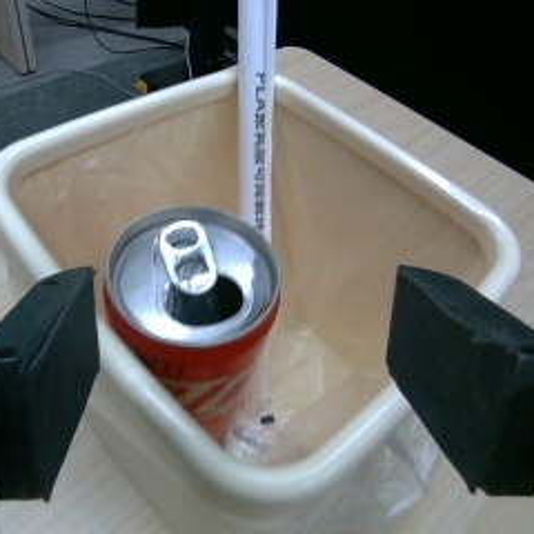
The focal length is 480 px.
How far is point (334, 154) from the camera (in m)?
0.230
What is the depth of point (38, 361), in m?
0.070
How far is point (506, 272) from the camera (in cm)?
17.3
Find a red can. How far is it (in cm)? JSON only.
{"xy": [194, 274], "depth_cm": 15.1}
